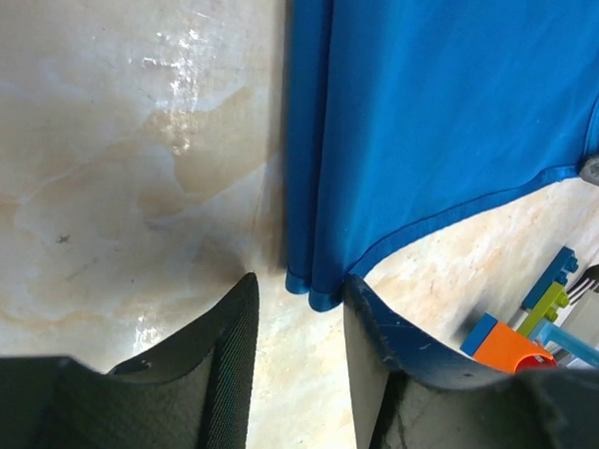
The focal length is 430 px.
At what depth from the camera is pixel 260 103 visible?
123mm

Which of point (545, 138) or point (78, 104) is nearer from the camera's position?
point (78, 104)

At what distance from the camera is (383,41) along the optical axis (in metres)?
0.124

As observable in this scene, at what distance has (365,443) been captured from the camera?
0.089 meters

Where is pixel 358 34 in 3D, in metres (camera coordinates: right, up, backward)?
(0.016, 0.053, -0.119)

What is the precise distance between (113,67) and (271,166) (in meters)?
0.054

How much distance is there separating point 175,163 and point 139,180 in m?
0.010

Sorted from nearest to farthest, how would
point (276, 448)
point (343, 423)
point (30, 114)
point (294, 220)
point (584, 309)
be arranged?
point (30, 114) → point (294, 220) → point (276, 448) → point (343, 423) → point (584, 309)

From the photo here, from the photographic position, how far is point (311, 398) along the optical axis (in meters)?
0.222

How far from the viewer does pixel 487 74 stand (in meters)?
0.181

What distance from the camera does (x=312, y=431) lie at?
240 millimetres

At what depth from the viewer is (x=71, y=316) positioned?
0.384ft

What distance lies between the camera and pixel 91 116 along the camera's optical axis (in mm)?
98

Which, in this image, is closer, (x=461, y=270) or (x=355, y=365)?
(x=355, y=365)

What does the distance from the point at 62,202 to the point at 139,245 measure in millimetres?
24

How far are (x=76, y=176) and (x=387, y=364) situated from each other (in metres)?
0.081

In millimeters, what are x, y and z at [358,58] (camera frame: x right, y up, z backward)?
(17, 47, -122)

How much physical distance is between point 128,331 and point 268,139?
72 mm

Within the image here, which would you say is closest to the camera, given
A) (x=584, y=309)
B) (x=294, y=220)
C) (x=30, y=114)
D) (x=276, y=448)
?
(x=30, y=114)

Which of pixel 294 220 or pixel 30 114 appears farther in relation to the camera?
pixel 294 220

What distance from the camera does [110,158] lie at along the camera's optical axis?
0.104 meters

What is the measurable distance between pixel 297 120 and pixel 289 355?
0.355 feet

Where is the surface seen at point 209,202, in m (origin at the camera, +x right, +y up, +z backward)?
(-0.027, 0.007, -0.128)
